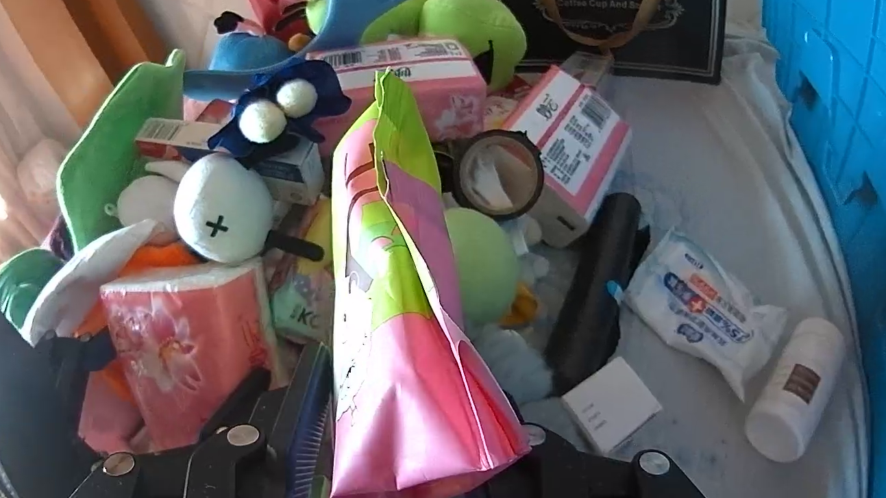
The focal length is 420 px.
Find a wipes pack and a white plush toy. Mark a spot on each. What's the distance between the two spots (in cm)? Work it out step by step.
Wipes pack: at (395, 297), depth ≈ 7.4 cm
White plush toy: at (220, 215), depth ≈ 19.8 cm
Offset in the image plane ≈ 8.6 cm
Depth offset = 19.8 − 7.4 = 12.4 cm
Straight-line distance = √(offset in the image plane² + depth offset²) = √(8.6² + 12.4²) = 15.1 cm
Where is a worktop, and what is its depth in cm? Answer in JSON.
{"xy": [724, 160], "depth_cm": 27.7}
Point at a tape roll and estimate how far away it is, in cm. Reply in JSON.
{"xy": [501, 181], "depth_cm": 24.7}
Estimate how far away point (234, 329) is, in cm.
19.3
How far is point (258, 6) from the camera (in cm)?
46.5
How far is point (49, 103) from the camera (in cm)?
113.1
